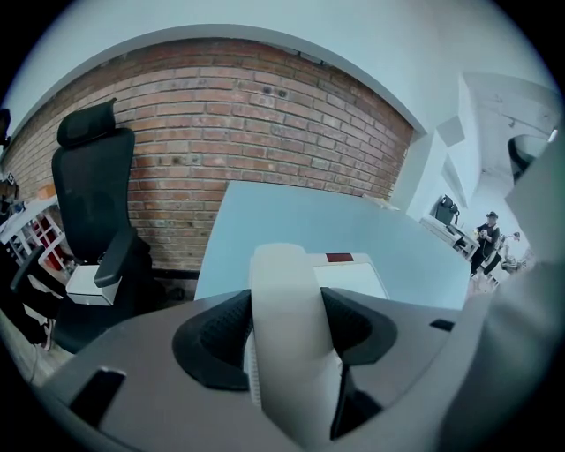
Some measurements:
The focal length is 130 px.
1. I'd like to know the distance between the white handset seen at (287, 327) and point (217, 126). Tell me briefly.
Approximately 69.8 centimetres.
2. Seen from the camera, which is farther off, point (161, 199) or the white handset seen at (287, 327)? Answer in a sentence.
Point (161, 199) is further.
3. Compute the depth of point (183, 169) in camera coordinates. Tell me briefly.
51.6 centimetres.
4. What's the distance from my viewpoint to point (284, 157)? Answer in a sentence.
It's roughly 62.5 centimetres from the lens.
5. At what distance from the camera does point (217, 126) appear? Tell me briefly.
Around 47.1 centimetres.
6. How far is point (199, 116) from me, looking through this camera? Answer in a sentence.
The camera is 42.1 centimetres from point (199, 116).
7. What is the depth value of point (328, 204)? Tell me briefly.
57.3 centimetres or so.
